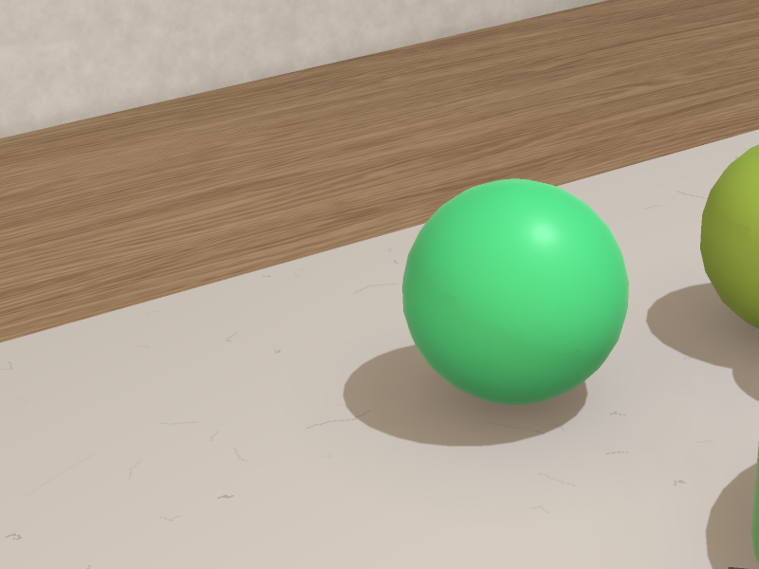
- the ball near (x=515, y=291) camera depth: 29 centimeters.
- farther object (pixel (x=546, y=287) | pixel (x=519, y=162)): Pixel (x=519, y=162).
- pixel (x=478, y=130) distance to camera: 312 centimeters.
